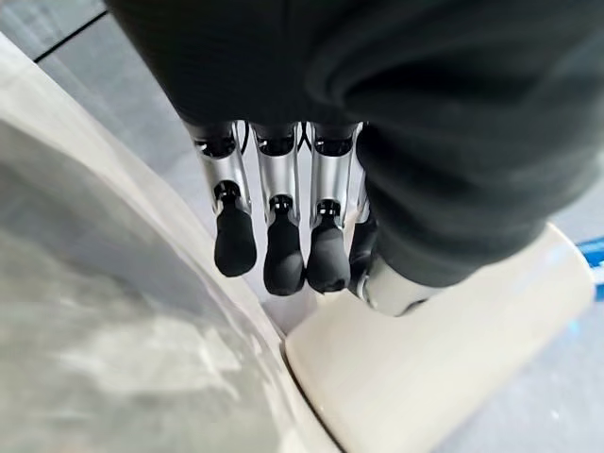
The z-distance from the camera to pixel 159,74 is 7.1 centimetres.
The z-distance from the camera to pixel 216,186 is 13.0 centimetres.
The z-distance from the camera to pixel 486,252 is 7.1 centimetres.
The z-distance from the camera to pixel 478,266 is 7.5 centimetres.
